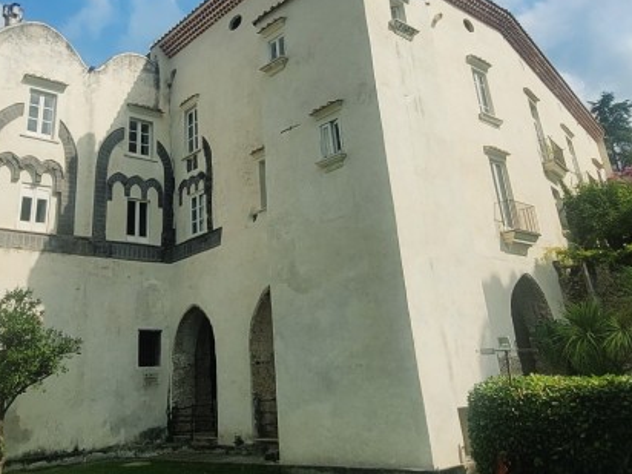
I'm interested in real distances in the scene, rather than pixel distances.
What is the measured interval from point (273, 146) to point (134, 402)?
9.34 metres

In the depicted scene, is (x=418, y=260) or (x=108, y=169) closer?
(x=418, y=260)

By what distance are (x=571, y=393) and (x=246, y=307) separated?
9.48m

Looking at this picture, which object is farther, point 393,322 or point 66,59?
point 66,59

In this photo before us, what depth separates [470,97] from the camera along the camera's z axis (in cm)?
1753

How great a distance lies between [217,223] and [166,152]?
407 cm

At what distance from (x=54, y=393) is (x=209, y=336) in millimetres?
5130

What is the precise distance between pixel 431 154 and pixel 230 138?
293 inches

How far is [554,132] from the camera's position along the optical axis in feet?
80.6

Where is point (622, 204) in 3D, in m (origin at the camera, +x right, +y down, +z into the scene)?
(9.39, -1.26, 19.58)

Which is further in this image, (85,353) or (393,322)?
(85,353)

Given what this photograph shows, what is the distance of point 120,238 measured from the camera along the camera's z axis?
19.9 m

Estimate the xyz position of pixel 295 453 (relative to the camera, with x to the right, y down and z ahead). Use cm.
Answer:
(-55, 449, 1425)

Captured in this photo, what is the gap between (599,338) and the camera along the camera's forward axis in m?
14.5

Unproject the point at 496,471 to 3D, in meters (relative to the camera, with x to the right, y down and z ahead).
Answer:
(3.00, 3.82, 11.50)

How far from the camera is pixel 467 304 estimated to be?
14196 millimetres

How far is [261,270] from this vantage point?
17.6 metres

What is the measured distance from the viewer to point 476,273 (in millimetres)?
14877

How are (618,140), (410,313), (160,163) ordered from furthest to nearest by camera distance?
(618,140) > (160,163) > (410,313)

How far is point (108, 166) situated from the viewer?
20.1m

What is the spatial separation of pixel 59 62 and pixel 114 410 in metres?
11.4

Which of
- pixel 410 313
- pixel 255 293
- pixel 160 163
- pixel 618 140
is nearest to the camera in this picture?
pixel 410 313

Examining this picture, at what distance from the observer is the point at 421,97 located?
1478 centimetres
